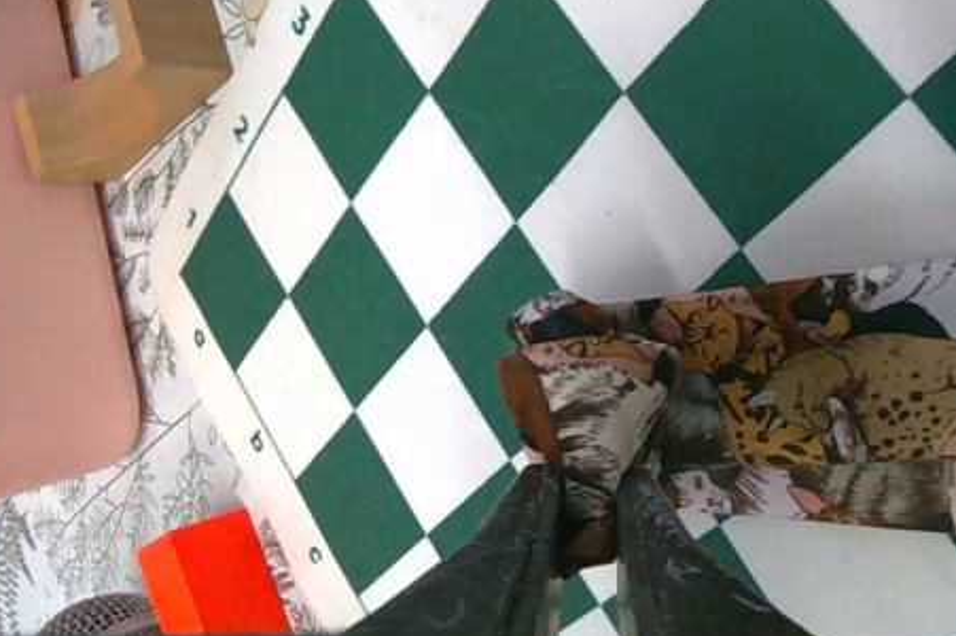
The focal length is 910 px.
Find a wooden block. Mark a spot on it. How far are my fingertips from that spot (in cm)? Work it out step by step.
Where the fingertips would meet: pixel (591, 485), depth ~ 14.9 cm
Wooden block: pixel (208, 584), depth ~ 25.6 cm
Forward = object depth - fingertip depth = 25.6 - 14.9 = 10.7 cm
Right of the fingertips ~ -11.0 cm
Down from the fingertips ~ 4.2 cm
Total distance = sqrt(forward**2 + right**2 + down**2) = sqrt(10.7**2 + (-11.0)**2 + 4.2**2) = 15.9 cm
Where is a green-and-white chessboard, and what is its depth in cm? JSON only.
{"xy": [634, 73], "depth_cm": 16.9}
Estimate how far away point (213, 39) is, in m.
0.240
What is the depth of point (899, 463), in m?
0.142
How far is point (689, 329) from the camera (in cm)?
16.1
